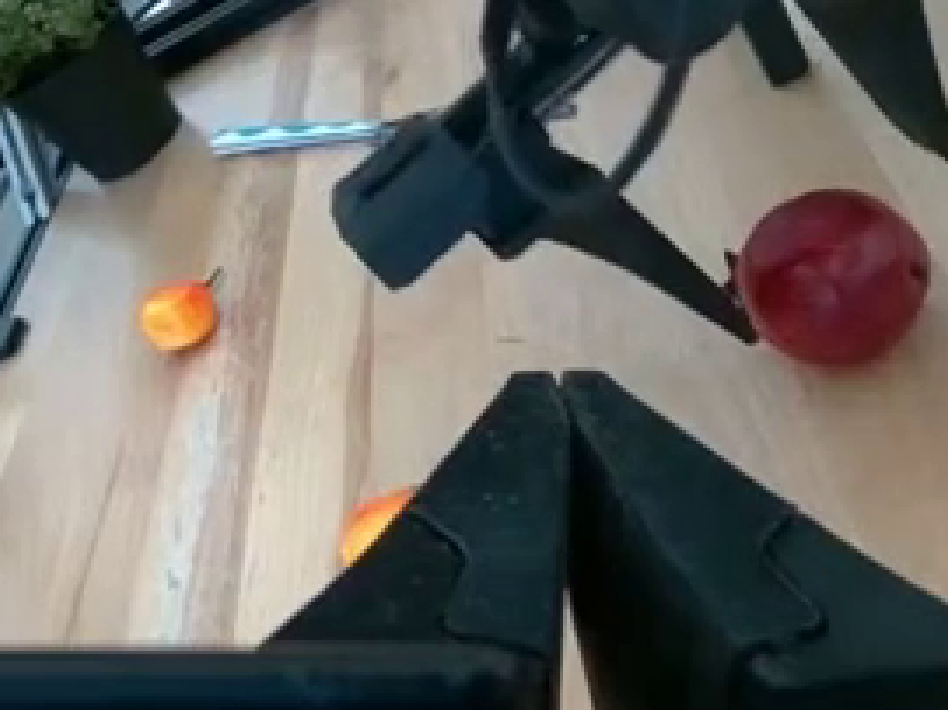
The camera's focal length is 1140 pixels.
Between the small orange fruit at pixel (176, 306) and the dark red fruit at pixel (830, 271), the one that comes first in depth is the dark red fruit.
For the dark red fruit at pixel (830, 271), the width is 4.5 cm.
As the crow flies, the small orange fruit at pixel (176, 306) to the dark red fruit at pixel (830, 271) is 28.5 cm.
